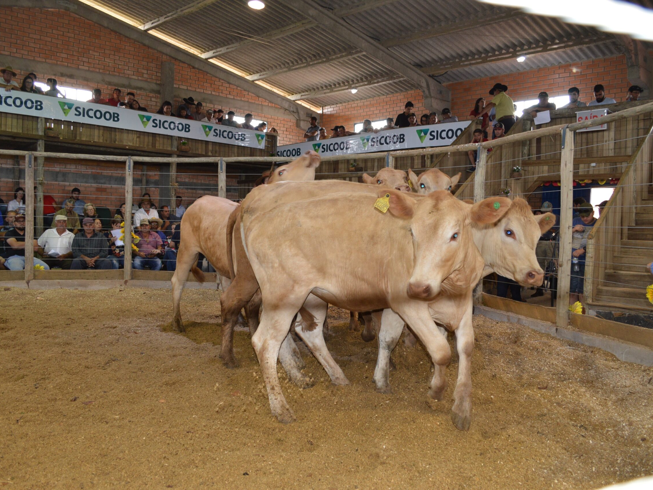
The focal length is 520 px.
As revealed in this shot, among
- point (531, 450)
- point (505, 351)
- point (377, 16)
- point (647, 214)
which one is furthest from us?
point (377, 16)

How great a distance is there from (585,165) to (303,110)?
14621mm

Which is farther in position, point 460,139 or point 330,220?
point 460,139

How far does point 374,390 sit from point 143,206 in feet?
27.5

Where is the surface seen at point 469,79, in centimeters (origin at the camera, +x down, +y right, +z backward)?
(-591, 512, -1849)

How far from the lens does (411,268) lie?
339cm

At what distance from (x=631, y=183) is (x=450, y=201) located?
5.17 meters

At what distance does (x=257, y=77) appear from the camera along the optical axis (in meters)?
20.3

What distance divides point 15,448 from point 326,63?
55.9 feet

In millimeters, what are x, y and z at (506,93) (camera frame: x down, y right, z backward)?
(-5262, 6256, -17948)

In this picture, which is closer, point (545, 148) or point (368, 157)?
point (368, 157)

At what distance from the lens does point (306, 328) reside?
424cm

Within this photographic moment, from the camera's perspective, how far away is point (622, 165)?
28.3 feet

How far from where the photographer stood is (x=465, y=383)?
3.39m

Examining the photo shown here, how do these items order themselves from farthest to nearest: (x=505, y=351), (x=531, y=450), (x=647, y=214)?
(x=647, y=214), (x=505, y=351), (x=531, y=450)

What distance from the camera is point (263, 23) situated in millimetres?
16200

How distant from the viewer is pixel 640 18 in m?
12.4

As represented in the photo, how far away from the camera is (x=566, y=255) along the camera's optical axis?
533 cm

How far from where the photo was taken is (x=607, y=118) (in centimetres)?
482

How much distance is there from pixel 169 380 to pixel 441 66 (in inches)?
610

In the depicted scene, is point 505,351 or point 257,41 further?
point 257,41

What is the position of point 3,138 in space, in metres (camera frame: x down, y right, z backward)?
(-2.65, -8.02, -12.92)

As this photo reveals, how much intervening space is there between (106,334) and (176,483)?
3.54 metres
